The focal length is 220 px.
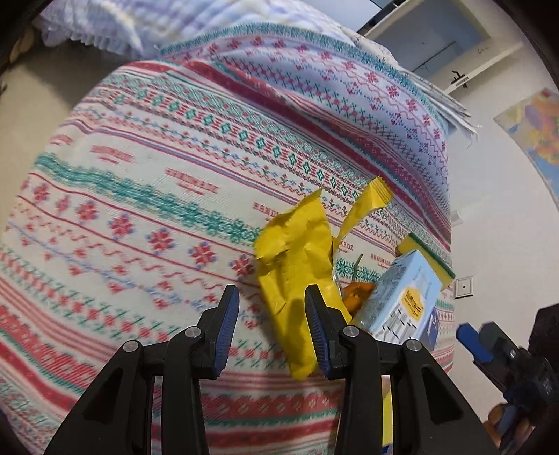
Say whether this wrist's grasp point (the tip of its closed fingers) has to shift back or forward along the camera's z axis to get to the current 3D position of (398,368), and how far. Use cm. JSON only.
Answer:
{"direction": "back", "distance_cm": 6.7}

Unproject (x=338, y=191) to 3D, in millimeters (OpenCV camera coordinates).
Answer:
(75, -52, 239)

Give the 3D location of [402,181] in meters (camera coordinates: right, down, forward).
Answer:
(0.219, -0.093, 0.310)

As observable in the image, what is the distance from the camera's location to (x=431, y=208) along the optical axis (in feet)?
1.142

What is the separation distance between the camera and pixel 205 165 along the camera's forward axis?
16.3 cm

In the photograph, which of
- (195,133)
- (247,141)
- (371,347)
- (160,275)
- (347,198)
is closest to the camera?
(371,347)

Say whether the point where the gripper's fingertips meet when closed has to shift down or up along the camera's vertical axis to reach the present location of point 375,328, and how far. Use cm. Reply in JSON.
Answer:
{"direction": "down", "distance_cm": 2.8}

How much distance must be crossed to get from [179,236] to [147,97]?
0.150 metres

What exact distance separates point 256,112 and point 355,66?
0.449 ft

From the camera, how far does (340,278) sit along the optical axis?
0.199 meters

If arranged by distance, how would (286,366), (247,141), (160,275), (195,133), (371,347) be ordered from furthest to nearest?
(247,141) > (195,133) > (286,366) > (160,275) > (371,347)

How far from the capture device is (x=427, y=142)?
0.215 meters

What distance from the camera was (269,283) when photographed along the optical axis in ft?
0.436

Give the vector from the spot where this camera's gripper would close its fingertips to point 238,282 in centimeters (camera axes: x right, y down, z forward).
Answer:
(-2.4, -0.3, 1.8)

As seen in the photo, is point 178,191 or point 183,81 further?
point 183,81

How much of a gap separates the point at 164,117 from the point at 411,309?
0.268 m

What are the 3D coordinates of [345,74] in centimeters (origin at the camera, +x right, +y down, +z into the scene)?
(8.2, -18.4, 18.4)

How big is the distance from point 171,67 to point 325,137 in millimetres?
217

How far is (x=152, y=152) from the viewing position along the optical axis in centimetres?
14.2

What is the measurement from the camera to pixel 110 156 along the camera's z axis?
12.4 centimetres

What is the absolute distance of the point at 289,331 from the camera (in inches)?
5.18

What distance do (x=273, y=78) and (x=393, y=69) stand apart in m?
0.153

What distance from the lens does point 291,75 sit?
0.193 metres

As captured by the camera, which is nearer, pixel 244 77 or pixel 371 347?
pixel 371 347

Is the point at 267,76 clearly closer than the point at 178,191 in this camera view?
No

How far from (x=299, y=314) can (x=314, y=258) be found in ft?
0.133

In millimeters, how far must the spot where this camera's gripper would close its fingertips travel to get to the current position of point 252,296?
26
